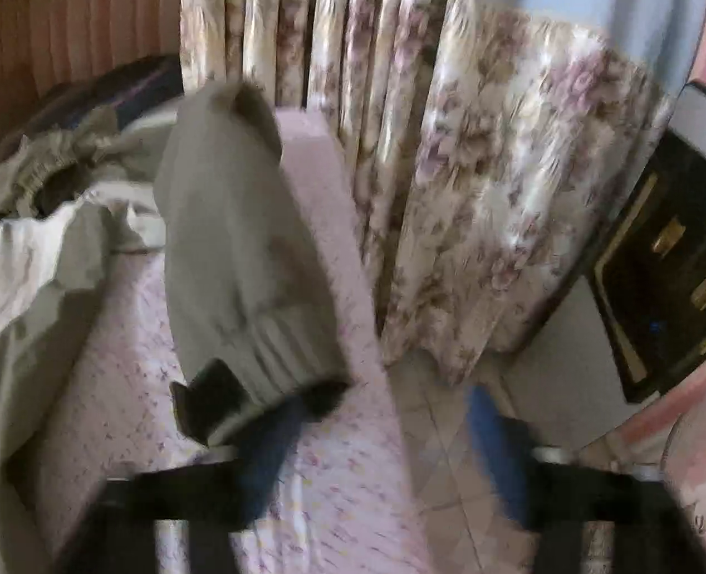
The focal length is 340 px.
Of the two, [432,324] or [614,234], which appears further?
[432,324]

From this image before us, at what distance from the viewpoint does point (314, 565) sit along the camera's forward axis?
0.396ft

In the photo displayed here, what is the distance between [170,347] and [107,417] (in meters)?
0.06

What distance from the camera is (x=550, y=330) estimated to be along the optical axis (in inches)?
31.94

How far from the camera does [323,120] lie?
0.50 metres

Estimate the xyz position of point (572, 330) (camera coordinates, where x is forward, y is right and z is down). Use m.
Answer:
(0.722, 0.538, 0.106)

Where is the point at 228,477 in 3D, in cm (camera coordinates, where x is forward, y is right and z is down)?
(6.7, -3.0, 4.3)

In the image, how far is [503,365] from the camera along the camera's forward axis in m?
1.05

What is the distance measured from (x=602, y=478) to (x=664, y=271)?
2.399 ft

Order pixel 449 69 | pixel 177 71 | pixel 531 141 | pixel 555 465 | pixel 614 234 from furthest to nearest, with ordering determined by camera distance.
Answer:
1. pixel 177 71
2. pixel 614 234
3. pixel 531 141
4. pixel 449 69
5. pixel 555 465

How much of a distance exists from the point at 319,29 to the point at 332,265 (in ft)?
1.48

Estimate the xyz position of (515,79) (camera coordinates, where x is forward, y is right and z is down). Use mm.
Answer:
(491, 283, -382)

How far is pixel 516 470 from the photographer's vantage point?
6.7 centimetres

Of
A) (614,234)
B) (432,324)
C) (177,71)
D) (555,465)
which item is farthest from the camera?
(177,71)

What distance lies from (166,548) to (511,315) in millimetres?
965

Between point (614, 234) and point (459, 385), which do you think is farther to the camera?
point (459, 385)

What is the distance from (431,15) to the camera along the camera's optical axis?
41.8cm

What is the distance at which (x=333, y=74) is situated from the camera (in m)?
0.50

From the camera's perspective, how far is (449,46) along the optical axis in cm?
42.6

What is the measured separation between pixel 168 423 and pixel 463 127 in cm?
60.3

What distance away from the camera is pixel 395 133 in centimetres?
56.7

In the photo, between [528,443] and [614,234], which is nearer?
[528,443]

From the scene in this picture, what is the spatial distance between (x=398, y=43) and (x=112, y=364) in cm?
56.9
